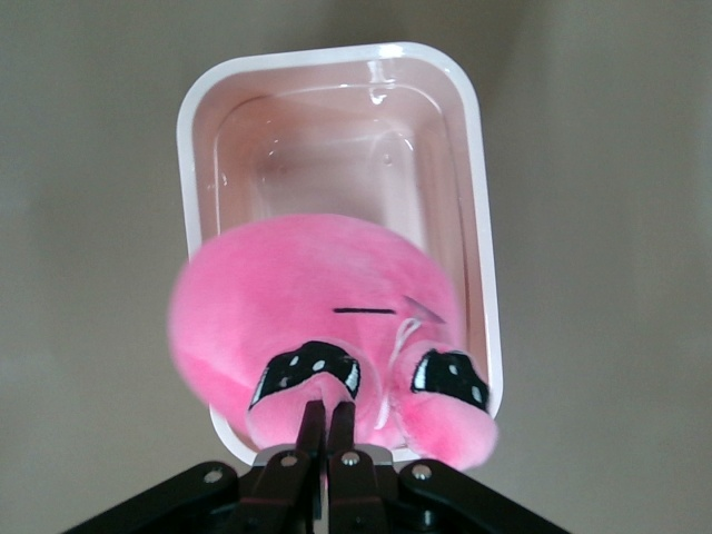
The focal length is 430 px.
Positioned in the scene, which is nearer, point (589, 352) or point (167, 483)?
point (167, 483)

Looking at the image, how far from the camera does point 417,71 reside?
0.355 metres

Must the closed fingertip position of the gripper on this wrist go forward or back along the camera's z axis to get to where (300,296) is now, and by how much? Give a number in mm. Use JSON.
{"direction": "forward", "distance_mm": 53}

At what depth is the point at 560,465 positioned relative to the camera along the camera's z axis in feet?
1.624

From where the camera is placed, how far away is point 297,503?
0.332ft

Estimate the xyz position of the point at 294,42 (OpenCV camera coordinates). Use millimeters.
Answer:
(-70, -245, 465)

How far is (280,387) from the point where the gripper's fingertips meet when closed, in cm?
2.4

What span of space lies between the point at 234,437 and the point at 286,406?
203 mm

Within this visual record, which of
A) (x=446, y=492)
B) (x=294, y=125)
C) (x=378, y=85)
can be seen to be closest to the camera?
(x=446, y=492)

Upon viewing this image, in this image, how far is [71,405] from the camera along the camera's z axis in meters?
0.476

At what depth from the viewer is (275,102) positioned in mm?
398

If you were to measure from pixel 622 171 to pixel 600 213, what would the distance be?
5.2 cm

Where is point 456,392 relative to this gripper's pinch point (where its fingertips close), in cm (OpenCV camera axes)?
(5.1, -1.0, 1.1)

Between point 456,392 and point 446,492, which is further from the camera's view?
point 456,392

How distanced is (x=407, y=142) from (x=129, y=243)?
0.325m

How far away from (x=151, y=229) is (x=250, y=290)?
304mm

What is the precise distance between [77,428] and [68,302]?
0.143m

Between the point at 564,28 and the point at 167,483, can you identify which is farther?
the point at 564,28

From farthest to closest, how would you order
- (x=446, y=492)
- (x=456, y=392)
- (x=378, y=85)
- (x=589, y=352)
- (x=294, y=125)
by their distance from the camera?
(x=589, y=352) > (x=294, y=125) > (x=378, y=85) > (x=456, y=392) > (x=446, y=492)

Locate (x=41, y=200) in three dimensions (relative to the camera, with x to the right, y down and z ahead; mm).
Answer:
(-346, -74, 466)

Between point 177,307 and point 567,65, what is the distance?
1.560 feet

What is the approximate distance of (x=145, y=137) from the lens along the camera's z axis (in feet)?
1.526

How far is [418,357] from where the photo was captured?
0.607 feet

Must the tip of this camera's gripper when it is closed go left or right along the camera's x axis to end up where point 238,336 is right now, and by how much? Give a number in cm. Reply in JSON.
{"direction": "left", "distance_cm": 4.9}

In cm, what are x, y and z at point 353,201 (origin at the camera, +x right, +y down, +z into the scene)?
(-0.6, -7.4, 47.6)

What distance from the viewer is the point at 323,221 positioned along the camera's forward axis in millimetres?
243

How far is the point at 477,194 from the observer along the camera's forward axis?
33.8 centimetres
